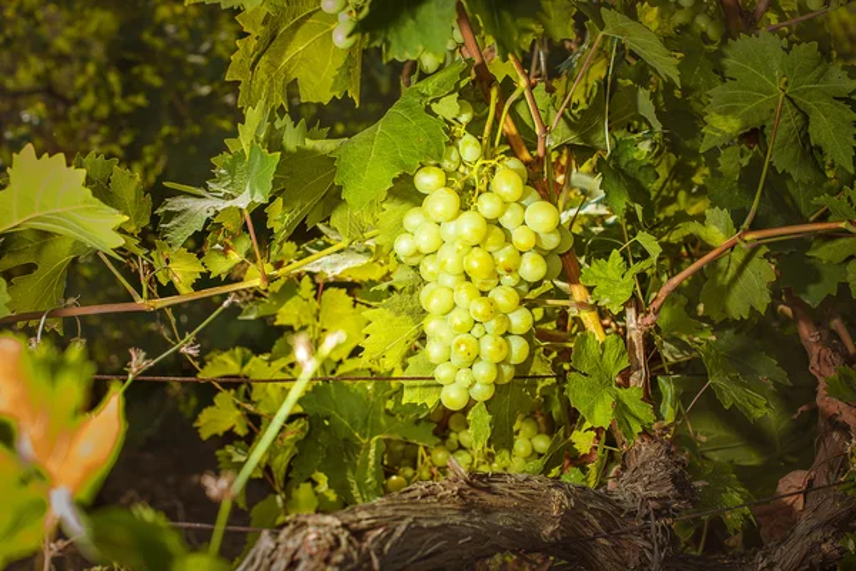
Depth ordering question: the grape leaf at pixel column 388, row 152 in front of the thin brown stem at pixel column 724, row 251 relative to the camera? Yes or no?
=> yes
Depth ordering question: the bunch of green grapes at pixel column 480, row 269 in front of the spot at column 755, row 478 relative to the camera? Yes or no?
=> yes
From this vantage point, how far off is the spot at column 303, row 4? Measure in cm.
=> 86.6
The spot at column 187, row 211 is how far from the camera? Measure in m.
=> 0.879
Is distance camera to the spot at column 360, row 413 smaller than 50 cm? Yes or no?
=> no
